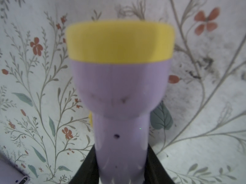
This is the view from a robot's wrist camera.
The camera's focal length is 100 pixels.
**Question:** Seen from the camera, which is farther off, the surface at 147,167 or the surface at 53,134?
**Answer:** The surface at 53,134

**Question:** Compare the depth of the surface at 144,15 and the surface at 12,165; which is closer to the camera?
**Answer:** The surface at 144,15

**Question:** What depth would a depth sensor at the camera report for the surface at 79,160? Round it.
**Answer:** 14 cm

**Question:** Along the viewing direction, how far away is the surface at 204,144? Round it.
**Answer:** 8 cm

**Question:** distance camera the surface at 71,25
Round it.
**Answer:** 8 cm

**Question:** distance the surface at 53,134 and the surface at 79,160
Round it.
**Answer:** 5 cm

